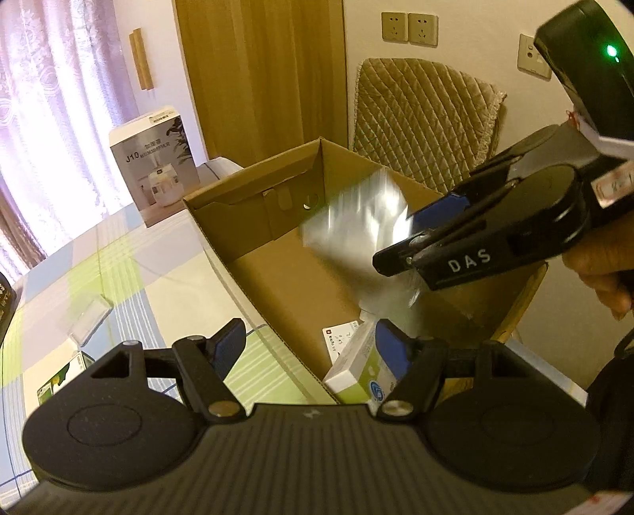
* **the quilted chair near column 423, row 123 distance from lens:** 26.0 inches.
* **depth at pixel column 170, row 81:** 24.0 inches.
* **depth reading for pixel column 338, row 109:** 34.5 inches.
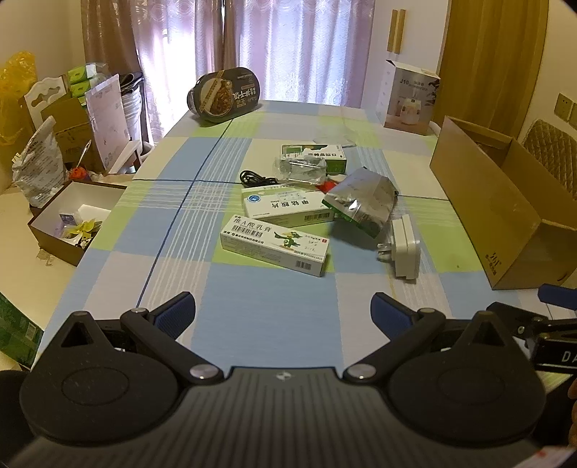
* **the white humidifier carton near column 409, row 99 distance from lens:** 23.6 inches.
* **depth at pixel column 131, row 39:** 45.1 inches.
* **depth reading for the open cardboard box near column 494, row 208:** 11.8 inches.
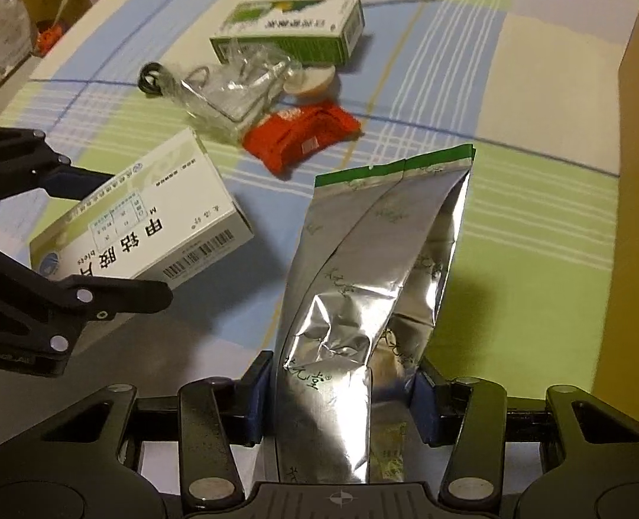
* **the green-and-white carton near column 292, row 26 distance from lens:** 12.0 inches.
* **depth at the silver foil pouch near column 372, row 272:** 4.5 inches.
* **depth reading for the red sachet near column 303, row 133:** 10.8 inches.
